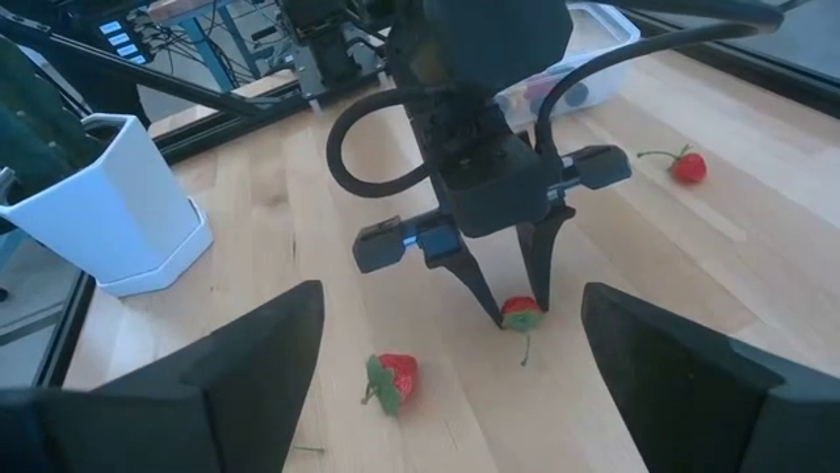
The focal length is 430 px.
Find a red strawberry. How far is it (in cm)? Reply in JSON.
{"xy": [391, 368], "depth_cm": 27.3}
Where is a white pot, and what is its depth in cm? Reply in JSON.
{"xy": [114, 217], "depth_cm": 36.9}
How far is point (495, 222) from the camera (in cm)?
22.4
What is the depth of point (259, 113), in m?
0.624
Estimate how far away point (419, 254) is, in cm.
37.7
